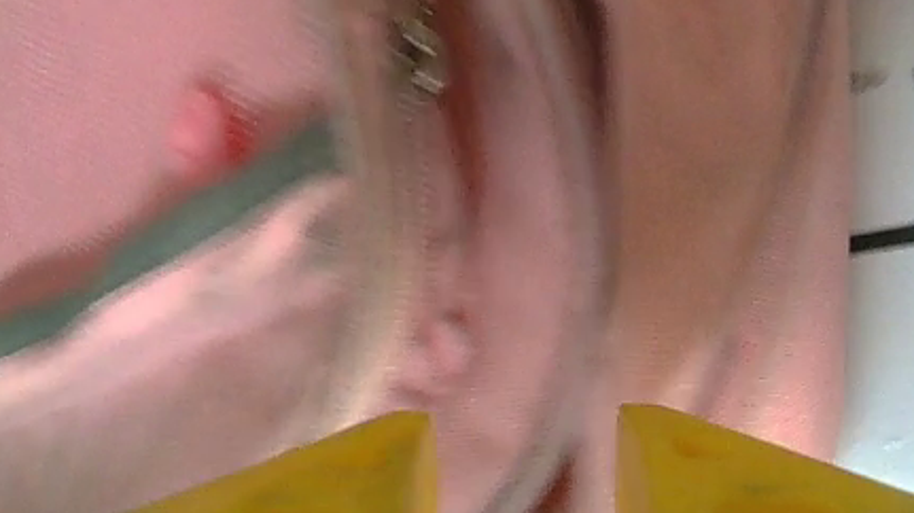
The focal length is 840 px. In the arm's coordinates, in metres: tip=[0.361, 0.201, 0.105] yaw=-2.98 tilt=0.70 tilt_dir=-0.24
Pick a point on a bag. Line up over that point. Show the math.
Bag: at (338, 9)
Spot straight below the gripper: (715, 306)
Offset right in the picture ≈ -0.050 m
Offset up in the picture ≈ 0.047 m
Picture right, in the arm's axes = (cos(yaw), sin(yaw)) = (cos(-2.98), sin(-2.98)) = (-0.987, -0.161)
Picture up, in the arm's axes = (-sin(yaw), cos(yaw)) = (0.161, -0.987)
Move = offset right × picture right + offset up × picture up = -0.050 × (-0.987, -0.161) + 0.047 × (0.161, -0.987) = (0.057, -0.038) m
Target = tip + move = (0.361, 0.201) + (0.057, -0.038) = (0.418, 0.163) m
Distance to move = √(0.057² + (-0.038)²) = 0.069 m
Lined up to begin with (within 0.02 m)? 0.069 ≥ 0.02, so no
